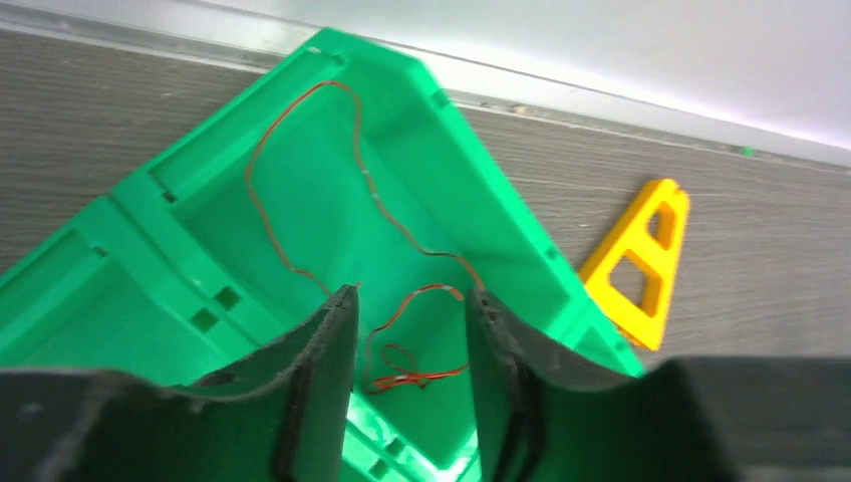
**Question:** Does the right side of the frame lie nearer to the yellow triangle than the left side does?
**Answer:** yes

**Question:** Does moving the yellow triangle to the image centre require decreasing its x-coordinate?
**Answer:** yes

